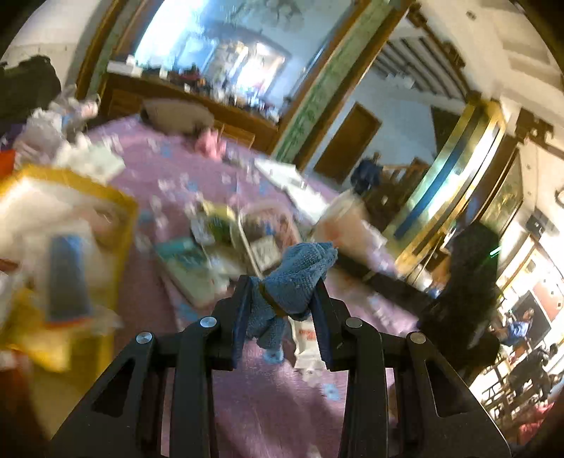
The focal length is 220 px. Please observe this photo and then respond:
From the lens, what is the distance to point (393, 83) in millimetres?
2946

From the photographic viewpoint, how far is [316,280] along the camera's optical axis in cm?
10.7

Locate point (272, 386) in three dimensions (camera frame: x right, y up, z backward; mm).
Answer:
(-6, -139, -158)

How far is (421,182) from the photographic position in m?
2.02

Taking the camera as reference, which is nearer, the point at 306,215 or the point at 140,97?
the point at 306,215

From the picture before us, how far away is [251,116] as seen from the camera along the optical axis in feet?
3.61

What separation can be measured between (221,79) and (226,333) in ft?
4.63

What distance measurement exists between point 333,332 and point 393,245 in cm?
240.2

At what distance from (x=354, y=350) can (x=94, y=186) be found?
269 mm

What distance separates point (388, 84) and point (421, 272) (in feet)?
12.38

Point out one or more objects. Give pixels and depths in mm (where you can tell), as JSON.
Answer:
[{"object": "blue knitted cloth", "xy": [294, 278], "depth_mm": 104}, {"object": "teal tissue pack", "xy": [187, 257], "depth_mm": 210}, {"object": "purple flowered tablecloth", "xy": [268, 398], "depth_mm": 146}, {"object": "clear lidded box", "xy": [268, 236]}, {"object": "wooden sideboard", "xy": [130, 89], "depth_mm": 826}, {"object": "yellow bin", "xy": [116, 226], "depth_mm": 179}]

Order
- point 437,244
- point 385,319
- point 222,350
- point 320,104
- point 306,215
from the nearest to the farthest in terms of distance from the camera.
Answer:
point 222,350 < point 385,319 < point 306,215 < point 320,104 < point 437,244

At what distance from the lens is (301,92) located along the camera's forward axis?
1109 millimetres

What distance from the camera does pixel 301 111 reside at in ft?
4.20

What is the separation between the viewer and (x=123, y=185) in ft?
0.84

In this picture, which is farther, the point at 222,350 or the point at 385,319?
the point at 385,319

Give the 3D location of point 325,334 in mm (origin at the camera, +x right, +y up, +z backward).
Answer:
(18, -41, -77)

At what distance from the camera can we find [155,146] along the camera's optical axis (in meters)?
0.40
